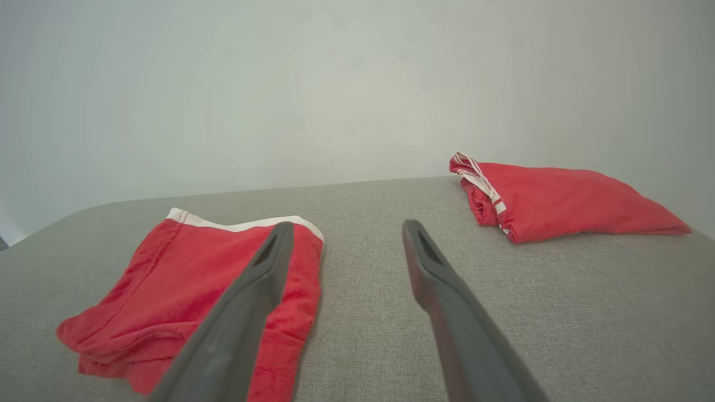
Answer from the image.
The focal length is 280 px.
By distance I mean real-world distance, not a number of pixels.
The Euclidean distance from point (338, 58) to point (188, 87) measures 34 centimetres.
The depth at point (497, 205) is 30 centimetres.
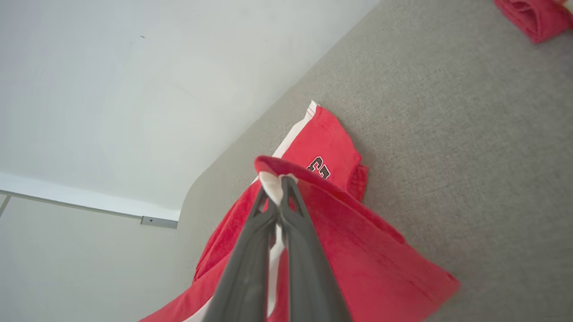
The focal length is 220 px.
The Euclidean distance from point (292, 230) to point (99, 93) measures 71 centimetres.
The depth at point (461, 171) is 15 centimetres.
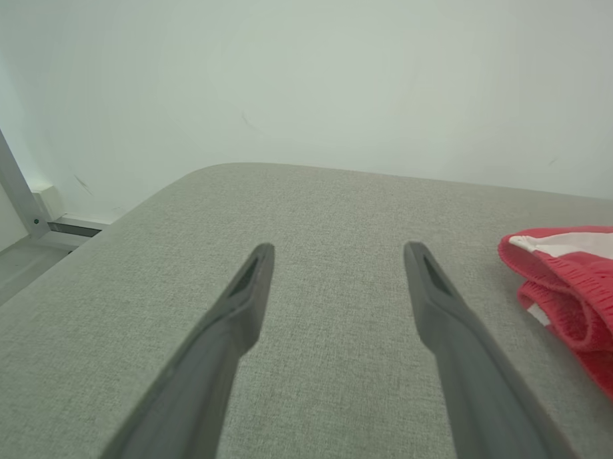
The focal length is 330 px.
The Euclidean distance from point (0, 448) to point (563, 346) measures 35 centimetres.
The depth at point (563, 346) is 20 centimetres.
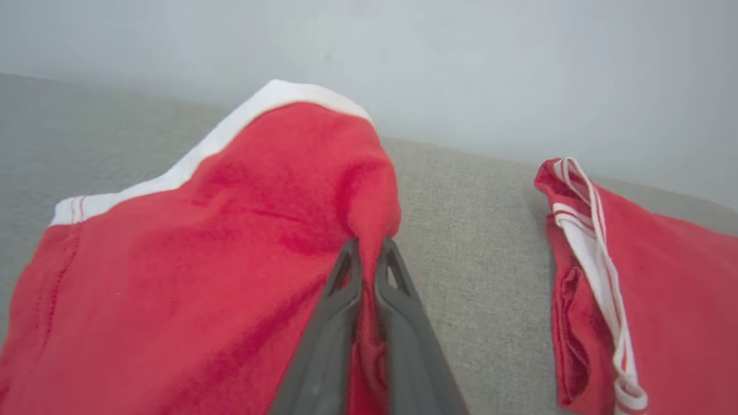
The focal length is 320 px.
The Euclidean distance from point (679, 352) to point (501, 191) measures 15 centimetres.
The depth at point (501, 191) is 26 centimetres.
